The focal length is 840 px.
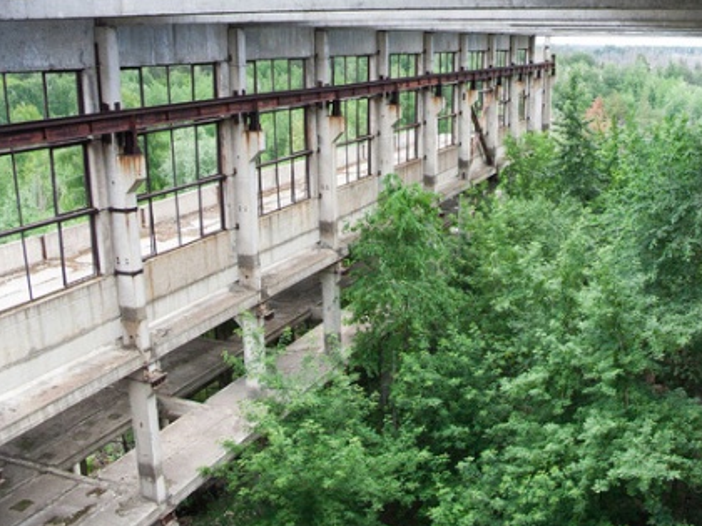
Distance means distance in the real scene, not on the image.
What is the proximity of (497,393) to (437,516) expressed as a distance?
319 cm

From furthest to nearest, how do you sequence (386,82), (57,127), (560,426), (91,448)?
(386,82) > (91,448) > (560,426) > (57,127)

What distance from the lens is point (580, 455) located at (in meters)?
13.1

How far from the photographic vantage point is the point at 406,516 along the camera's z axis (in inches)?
700

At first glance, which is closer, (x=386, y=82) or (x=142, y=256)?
(x=142, y=256)

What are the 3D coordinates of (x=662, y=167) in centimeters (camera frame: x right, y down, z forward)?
(707, -216, 1852)

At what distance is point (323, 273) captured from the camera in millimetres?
20707

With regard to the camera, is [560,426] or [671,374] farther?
[671,374]

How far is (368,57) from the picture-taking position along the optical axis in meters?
25.8

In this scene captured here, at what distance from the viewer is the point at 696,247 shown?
1685cm

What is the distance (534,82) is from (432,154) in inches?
718

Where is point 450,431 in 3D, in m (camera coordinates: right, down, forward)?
(1.88, 3.19, 15.74)

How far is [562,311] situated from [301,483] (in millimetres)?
6078

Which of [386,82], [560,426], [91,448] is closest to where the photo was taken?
[560,426]

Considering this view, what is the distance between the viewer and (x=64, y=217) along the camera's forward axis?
13.1m

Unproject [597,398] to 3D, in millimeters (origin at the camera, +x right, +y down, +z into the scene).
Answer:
(4348, 2391, 14501)

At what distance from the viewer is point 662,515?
12742mm

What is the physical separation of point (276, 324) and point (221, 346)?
2.00m

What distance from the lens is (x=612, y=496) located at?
13587 millimetres

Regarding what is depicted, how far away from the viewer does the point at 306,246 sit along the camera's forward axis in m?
19.9

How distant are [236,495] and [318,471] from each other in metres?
2.71

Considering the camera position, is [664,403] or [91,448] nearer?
[664,403]

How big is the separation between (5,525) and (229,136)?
7794 millimetres
